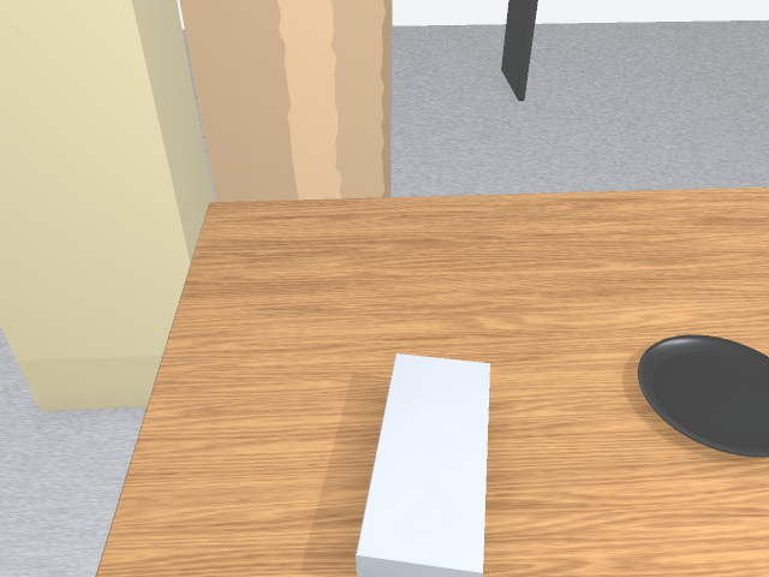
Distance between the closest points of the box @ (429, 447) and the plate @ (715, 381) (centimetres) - 14.6 centimeters
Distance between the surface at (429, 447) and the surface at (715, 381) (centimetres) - 31.3 centimeters
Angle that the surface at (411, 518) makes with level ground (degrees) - 0 deg
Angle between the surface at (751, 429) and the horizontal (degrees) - 0 deg
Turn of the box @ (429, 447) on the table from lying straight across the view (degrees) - 81 deg
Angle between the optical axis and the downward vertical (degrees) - 52 deg
